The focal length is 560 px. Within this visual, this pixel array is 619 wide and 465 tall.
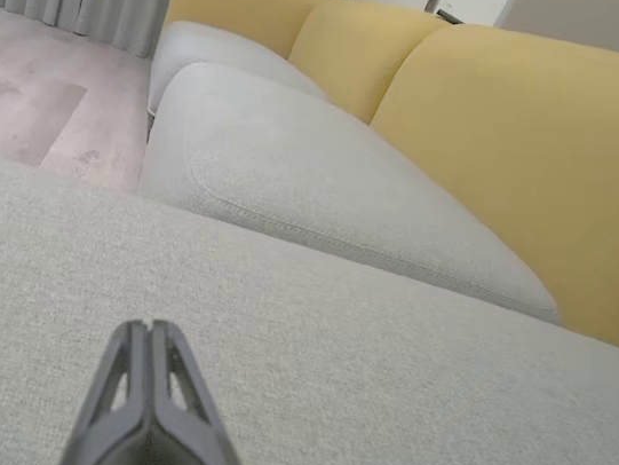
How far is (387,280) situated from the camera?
0.51 m

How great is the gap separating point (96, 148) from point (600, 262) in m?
1.30

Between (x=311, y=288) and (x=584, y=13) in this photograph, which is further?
(x=584, y=13)

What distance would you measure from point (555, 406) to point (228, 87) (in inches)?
38.17

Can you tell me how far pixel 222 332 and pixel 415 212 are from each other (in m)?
0.59

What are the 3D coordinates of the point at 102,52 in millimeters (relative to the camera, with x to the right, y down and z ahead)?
(-1162, -1046, 3118)

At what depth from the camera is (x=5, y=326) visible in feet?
0.74

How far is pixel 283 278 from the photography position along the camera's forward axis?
399 mm

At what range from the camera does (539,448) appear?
1.121ft

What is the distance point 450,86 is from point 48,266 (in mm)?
1308

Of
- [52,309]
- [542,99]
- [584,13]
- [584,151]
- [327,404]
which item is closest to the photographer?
[52,309]

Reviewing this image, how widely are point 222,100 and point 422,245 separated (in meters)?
0.51

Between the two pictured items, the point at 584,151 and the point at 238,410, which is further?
the point at 584,151

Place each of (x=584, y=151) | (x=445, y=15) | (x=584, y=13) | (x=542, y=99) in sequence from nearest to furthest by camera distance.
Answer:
(x=584, y=151) → (x=542, y=99) → (x=584, y=13) → (x=445, y=15)

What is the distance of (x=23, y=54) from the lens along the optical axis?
7.666 feet

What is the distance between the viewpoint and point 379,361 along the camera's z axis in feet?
1.14

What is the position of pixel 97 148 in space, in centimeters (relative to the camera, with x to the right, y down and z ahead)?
(-63.7, -26.8, 165.2)

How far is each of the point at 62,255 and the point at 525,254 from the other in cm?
88.0

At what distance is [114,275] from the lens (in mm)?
304

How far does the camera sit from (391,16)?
1.99 meters

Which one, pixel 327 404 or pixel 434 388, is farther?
pixel 434 388

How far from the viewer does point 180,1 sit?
277.0 cm

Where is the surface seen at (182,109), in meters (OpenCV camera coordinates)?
(-0.241, -0.238, 1.079)
